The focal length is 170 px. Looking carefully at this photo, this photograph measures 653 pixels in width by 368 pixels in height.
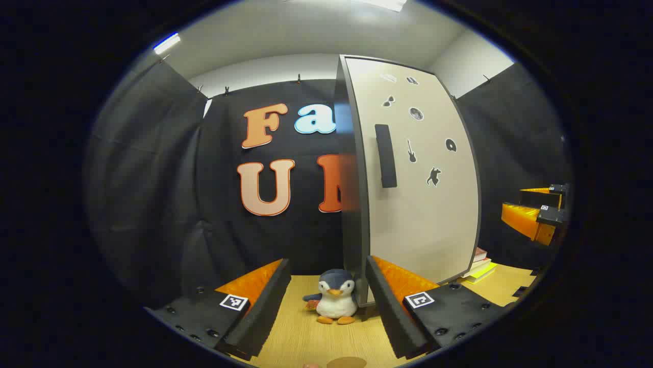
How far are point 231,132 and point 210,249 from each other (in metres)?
0.788

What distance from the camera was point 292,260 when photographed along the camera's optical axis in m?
0.762

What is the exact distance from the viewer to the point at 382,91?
364mm

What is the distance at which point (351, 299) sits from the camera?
14.66 inches

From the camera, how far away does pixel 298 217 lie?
0.777 meters

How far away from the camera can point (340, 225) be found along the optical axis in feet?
2.533

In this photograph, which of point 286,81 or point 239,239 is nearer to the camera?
point 239,239

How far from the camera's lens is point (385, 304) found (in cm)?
7.0

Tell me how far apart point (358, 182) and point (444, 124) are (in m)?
0.347

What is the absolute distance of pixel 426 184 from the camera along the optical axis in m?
0.341

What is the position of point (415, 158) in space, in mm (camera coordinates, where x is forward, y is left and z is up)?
(345, -216, 74)

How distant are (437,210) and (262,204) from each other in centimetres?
75.4

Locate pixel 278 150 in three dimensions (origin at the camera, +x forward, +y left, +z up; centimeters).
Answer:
(82.7, 25.0, 21.5)

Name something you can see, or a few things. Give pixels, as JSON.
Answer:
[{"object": "worktop", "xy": [301, 337]}]

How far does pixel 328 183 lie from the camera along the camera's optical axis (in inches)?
30.68

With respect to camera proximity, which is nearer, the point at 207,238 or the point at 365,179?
the point at 365,179

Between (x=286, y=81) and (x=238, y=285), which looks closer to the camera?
(x=238, y=285)

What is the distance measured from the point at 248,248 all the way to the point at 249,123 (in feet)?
2.668
